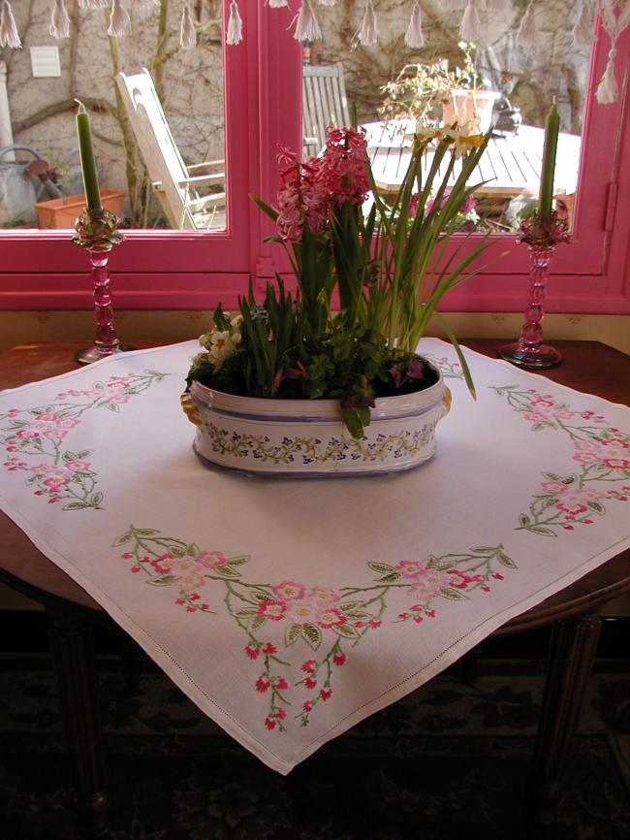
Measured from the camera, the pink glass candlestick at 98,254 is 1.9 m away.
From the viewpoint of this photo, the point at 609,162 is 2.1 m away.
Of the green taper candle at 549,162 and the white ceramic planter, the more distant from the viewpoint is the green taper candle.
The camera is separated from the green plant in pot at 350,282 by 1.6 m.
